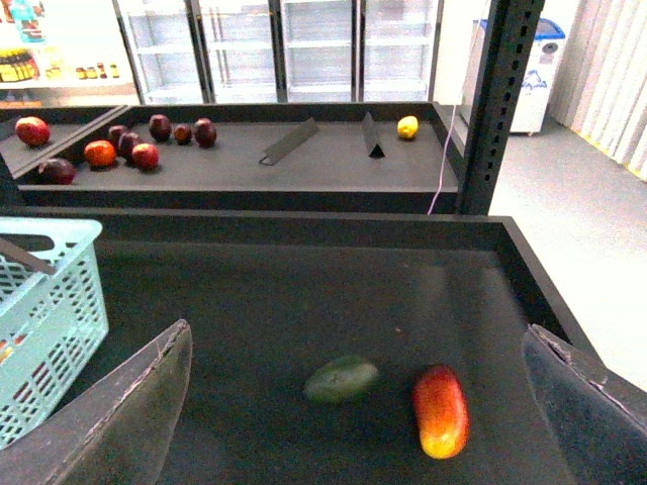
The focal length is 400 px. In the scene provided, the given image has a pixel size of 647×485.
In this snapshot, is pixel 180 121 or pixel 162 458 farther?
pixel 180 121

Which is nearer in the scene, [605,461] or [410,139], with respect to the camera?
[605,461]

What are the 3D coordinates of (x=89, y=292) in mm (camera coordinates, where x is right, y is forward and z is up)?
(-326, 556, -63)

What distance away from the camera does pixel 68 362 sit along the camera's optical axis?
533mm

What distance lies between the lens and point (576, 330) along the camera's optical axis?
54.3cm

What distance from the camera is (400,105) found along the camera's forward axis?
4.762 feet

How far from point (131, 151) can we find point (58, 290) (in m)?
0.868

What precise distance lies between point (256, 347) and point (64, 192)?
689 millimetres

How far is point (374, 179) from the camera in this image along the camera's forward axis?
108.6 centimetres

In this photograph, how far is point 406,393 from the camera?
53.5 centimetres

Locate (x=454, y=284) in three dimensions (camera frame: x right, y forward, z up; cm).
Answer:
(23.8, 73.2, -6.7)

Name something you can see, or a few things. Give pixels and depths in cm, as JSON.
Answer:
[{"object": "avocado", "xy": [343, 379], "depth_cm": 50.8}, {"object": "oval fruit", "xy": [442, 410], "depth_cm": 45.8}]

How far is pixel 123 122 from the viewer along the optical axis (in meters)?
1.471

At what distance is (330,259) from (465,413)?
0.402 m

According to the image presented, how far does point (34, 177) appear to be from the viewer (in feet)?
3.532

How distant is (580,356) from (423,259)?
2.372 feet

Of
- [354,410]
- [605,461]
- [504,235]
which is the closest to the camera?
[605,461]

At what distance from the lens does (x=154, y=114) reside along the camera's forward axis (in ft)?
5.041
